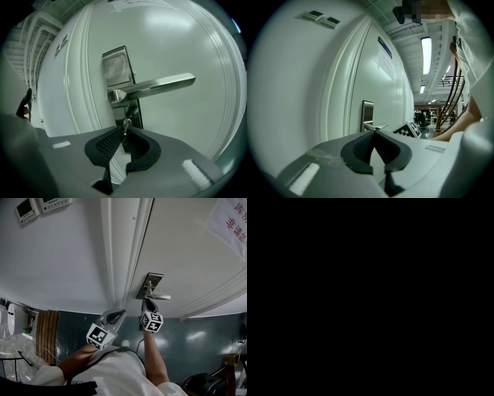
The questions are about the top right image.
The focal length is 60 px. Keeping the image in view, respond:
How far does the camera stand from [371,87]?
12.85 inches

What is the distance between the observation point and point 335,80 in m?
0.159

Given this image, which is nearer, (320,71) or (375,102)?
(320,71)

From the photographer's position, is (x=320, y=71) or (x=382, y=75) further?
(x=382, y=75)

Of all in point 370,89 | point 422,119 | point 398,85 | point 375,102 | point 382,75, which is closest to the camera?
point 370,89

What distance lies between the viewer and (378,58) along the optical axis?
392 mm

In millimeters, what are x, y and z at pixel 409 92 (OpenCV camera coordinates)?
(1268, -233, 1715)

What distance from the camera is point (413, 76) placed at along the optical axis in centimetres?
190.9

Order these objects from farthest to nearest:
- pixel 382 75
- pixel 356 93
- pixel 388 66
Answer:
pixel 388 66, pixel 382 75, pixel 356 93

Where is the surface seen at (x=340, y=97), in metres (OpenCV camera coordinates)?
(-0.102, -0.005, 0.181)

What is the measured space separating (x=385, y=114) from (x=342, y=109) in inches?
12.88

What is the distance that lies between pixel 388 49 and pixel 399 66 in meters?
0.414

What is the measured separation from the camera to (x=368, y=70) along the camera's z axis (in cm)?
31.0

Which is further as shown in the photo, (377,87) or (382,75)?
(382,75)

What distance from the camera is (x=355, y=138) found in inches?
2.72

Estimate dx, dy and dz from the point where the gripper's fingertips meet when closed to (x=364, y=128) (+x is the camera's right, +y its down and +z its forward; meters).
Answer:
(-0.040, 0.082, 0.150)

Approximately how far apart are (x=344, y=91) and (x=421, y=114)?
329.6 cm

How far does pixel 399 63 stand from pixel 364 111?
106.8 centimetres

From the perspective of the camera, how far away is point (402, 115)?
31.81 inches

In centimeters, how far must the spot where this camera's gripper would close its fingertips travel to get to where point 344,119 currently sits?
13.9

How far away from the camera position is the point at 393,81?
594 millimetres

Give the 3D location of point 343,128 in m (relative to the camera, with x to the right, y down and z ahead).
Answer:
(-0.101, 0.105, 0.191)

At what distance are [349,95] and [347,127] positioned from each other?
12.7 cm

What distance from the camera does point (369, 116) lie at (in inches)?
11.52

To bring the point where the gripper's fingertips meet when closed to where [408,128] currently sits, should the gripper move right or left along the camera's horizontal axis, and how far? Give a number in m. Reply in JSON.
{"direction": "right", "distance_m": 0.105}

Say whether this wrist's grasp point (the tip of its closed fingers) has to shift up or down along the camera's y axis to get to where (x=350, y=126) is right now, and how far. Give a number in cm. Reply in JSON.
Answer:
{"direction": "down", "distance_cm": 5.6}

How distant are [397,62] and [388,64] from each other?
421mm
